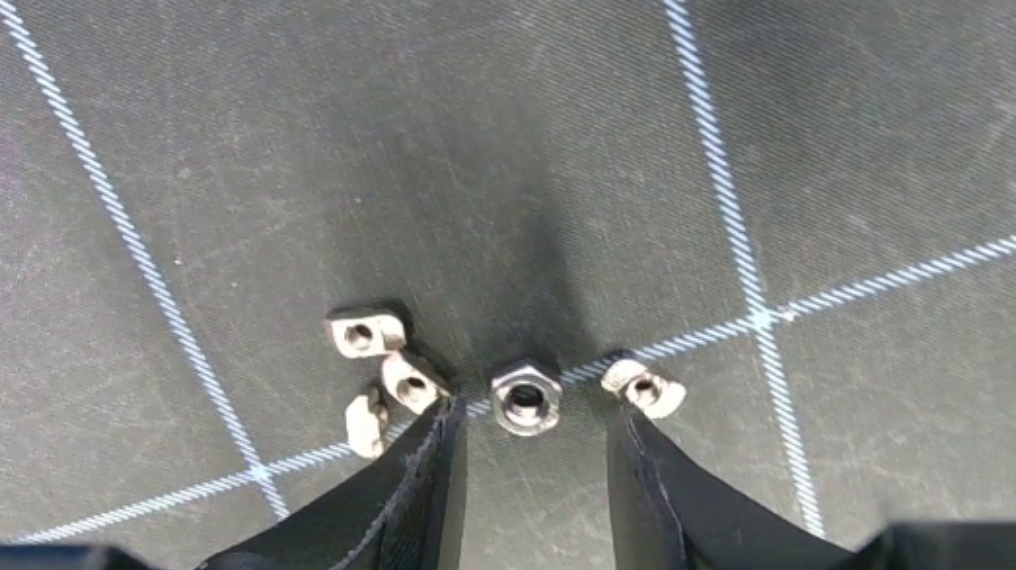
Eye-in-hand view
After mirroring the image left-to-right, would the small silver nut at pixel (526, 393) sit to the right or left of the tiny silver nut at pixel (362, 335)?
Left
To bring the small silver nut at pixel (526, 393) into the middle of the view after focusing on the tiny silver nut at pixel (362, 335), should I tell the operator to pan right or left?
Right
